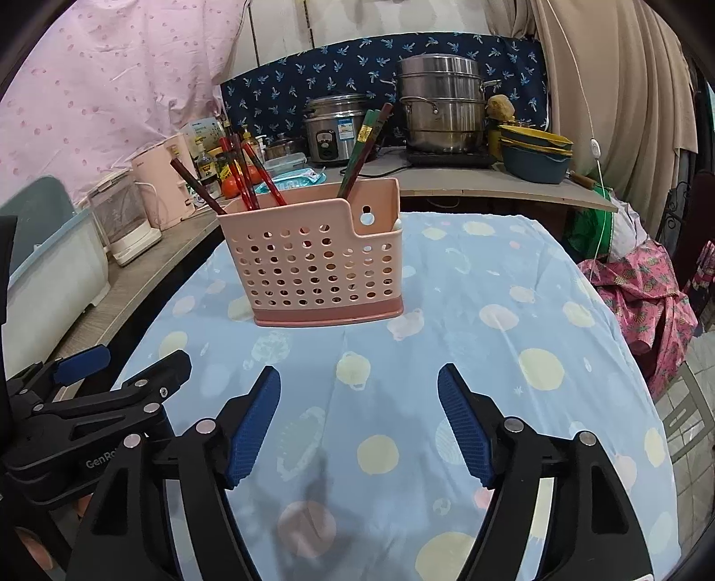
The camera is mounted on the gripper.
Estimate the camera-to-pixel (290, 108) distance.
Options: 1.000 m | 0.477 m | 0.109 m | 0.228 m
1.000 m
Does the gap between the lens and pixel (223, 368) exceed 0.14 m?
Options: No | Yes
Yes
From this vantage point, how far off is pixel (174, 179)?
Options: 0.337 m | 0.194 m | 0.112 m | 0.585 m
0.585 m
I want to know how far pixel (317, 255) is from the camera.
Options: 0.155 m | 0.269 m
0.269 m
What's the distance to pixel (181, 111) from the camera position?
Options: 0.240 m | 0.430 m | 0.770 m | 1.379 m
0.770 m
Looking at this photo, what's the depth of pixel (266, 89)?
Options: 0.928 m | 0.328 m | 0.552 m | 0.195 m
0.928 m
